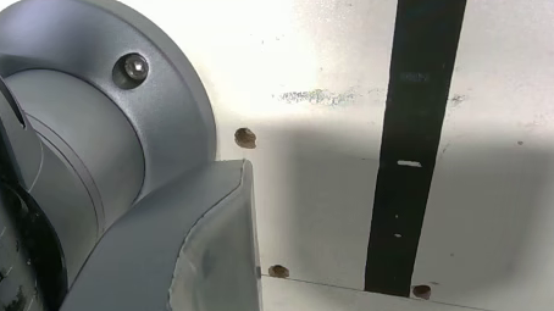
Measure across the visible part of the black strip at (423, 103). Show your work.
Real size ≈ 2.0 cm
Endpoints: (386, 96), (445, 107)
Apparent size = √((445 − 386)² + (107 − 96)²) = 60 px
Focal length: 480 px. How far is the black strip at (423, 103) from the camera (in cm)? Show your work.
Distance from the camera = focal length × real size / apparent size = 480 × 2.0 / 60 = 16.0 cm
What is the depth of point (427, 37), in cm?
15.1
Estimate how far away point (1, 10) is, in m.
0.175
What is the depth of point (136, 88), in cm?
17.3
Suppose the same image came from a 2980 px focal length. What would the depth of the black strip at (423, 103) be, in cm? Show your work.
Distance from the camera = focal length × real size / apparent size = 2980 × 2.0 / 60 = 99.3 cm
